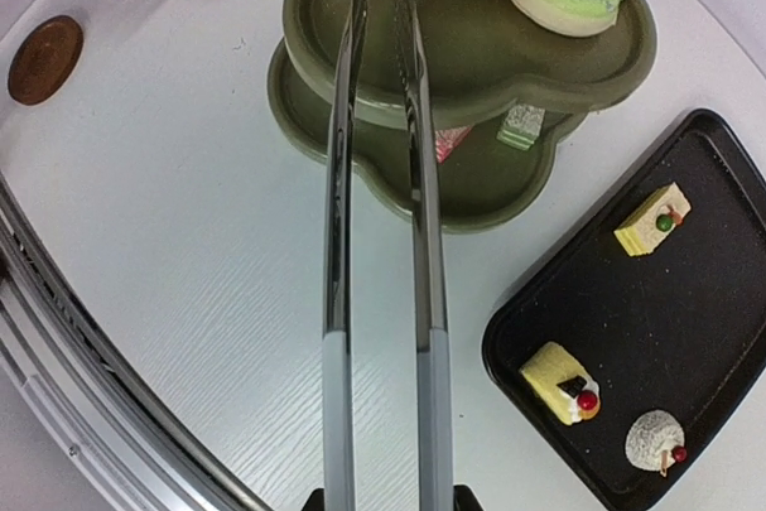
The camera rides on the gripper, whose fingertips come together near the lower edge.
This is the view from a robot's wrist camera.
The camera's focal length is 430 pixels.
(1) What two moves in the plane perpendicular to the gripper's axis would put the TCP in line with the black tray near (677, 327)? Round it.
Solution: right: 26 cm, then down: 10 cm
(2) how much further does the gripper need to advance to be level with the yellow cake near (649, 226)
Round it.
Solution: 23 cm
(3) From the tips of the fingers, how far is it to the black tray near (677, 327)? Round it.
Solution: 36 cm
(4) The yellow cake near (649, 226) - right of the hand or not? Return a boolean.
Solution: true
